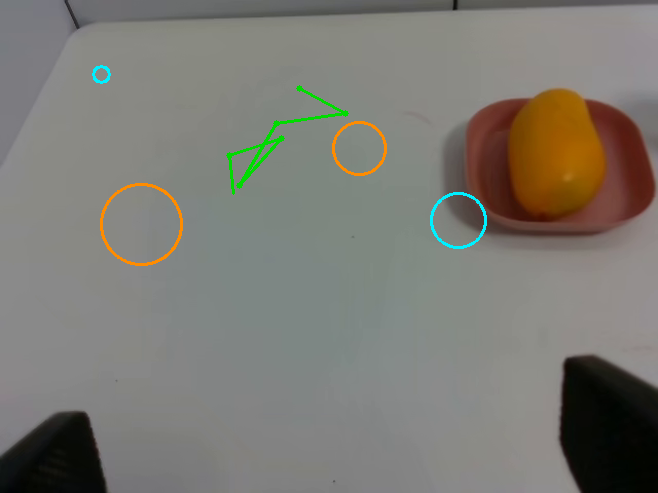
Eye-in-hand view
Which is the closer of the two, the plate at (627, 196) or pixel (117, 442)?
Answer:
pixel (117, 442)
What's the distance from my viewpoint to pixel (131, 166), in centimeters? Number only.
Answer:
49.0
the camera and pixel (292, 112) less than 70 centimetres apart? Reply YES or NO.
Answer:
YES
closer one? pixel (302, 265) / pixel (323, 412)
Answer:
pixel (323, 412)
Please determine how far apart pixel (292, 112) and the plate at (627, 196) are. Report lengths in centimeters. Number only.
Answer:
31.4
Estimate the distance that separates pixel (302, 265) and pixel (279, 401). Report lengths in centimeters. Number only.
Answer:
10.8
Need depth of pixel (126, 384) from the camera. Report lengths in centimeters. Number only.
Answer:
35.2
